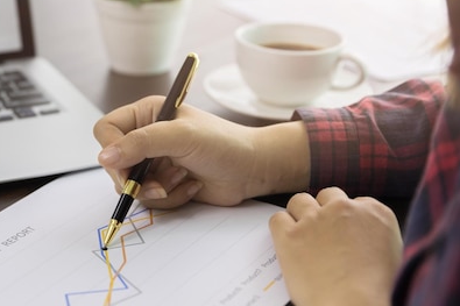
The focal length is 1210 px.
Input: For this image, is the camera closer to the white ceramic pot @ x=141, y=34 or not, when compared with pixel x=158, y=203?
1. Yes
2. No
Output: 2
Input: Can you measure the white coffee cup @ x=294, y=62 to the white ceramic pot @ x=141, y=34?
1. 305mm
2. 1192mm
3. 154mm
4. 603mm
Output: 3
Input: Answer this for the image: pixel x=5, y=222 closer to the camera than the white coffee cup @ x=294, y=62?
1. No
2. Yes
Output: 2
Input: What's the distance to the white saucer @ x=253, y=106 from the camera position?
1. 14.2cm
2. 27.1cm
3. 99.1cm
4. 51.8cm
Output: 3
